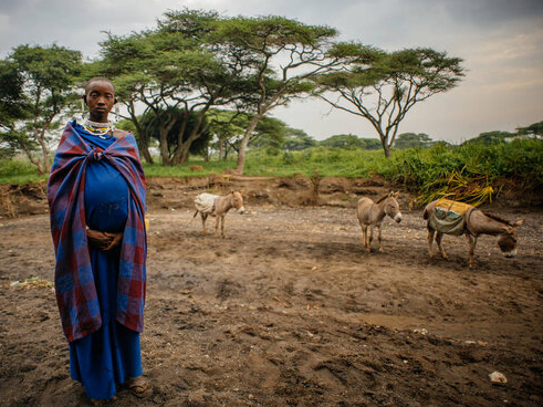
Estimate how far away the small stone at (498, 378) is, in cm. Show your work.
Edges: (487, 376), (507, 379)
Real size ≈ 17.2 cm
Size in pixels = √((507 - 487)² + (379 - 376)²) = 20 px
Focal length ≈ 300 px
Distance from the camera = focal length × real size / size in pixels = 300 × 17.2 / 20 = 258.0 cm
